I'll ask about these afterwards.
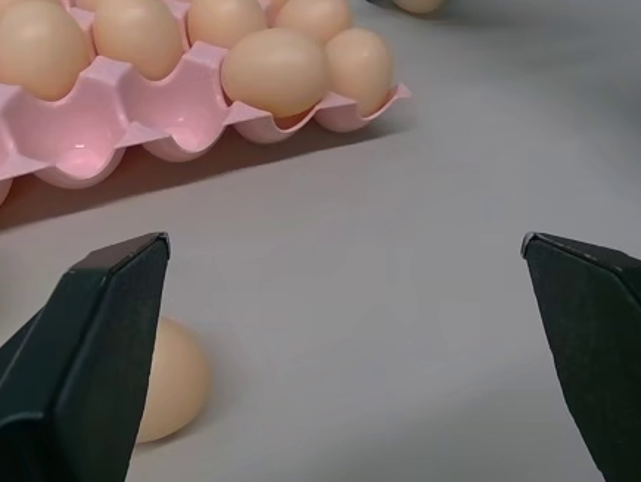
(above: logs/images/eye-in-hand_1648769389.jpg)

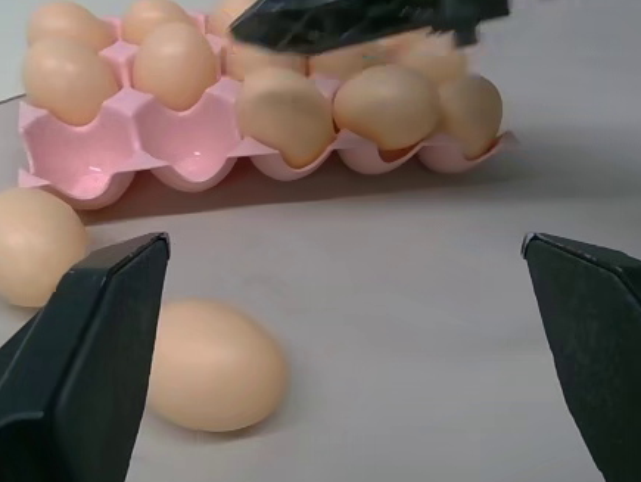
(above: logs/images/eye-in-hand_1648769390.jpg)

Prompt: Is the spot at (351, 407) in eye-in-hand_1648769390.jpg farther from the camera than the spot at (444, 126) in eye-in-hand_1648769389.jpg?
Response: No.

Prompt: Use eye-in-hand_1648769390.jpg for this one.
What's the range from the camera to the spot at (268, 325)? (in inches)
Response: 8.7 inches.

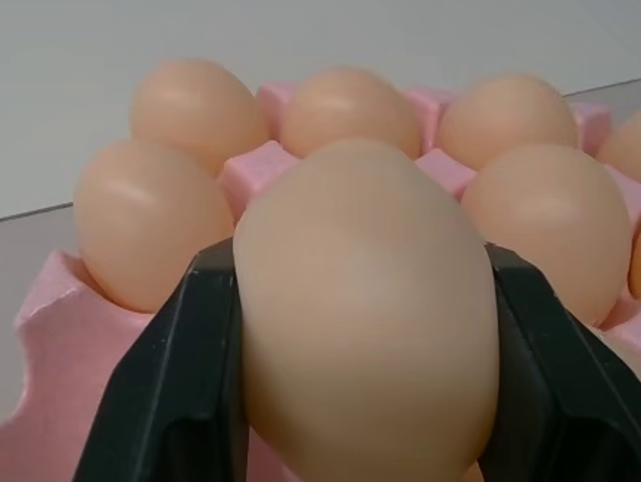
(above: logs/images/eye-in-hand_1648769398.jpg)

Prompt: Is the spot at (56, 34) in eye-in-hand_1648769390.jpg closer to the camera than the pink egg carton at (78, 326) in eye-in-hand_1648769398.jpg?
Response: No.

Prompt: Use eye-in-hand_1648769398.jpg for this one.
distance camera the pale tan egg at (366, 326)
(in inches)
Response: 2.7 inches.

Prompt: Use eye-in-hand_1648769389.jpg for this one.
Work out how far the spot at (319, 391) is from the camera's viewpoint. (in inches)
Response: 7.9 inches.

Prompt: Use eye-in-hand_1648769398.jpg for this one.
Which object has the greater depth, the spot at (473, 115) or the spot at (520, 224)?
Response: The spot at (473, 115).

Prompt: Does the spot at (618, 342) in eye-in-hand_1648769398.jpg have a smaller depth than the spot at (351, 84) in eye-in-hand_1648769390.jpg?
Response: Yes.

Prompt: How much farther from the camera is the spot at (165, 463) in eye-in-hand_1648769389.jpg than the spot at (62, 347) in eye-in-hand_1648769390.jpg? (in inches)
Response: 4.4 inches.

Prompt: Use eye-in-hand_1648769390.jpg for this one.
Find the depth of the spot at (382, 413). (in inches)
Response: 8.0 inches.

